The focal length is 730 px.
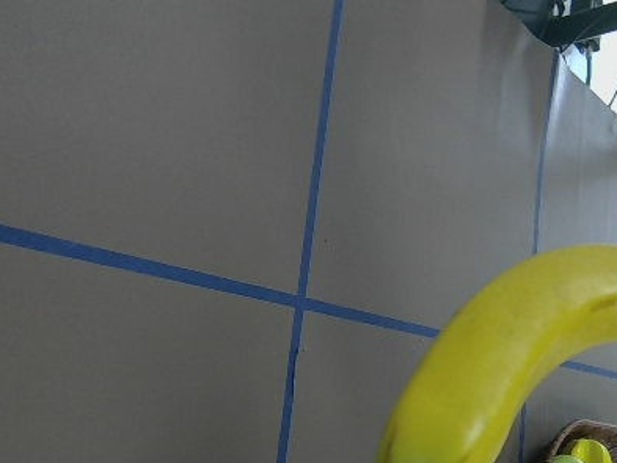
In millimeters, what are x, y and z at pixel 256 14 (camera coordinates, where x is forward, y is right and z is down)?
(580, -40, -167)

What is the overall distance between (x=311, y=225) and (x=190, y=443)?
203mm

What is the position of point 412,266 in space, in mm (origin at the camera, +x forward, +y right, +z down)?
(709, 102, 34)

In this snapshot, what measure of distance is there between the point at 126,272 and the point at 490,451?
0.308m

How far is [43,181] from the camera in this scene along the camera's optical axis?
44.6 centimetres

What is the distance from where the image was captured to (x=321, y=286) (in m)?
0.613

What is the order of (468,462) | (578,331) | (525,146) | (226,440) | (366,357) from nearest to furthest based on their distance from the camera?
(468,462), (578,331), (226,440), (366,357), (525,146)

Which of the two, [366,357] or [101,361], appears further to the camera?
[366,357]

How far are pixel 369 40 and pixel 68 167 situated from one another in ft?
1.081

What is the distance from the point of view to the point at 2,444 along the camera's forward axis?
16.37 inches

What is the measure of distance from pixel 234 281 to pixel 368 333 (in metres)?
0.163

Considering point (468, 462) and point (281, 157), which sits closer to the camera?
point (468, 462)

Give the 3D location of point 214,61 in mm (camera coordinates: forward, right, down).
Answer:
(546, -68, -123)

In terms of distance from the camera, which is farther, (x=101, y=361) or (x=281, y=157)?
(x=281, y=157)

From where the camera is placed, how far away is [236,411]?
539 millimetres

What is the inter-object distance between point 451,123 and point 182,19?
34.4 cm

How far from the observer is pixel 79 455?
1.471 feet

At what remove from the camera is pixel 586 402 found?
0.992 meters

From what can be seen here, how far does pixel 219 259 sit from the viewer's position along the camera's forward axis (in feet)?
1.764

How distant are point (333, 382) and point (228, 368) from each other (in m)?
0.117

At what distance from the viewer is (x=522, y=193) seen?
88.0 cm

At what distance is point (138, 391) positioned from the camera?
481mm

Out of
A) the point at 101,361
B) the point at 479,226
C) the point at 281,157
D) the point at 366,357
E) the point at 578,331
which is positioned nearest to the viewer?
the point at 578,331
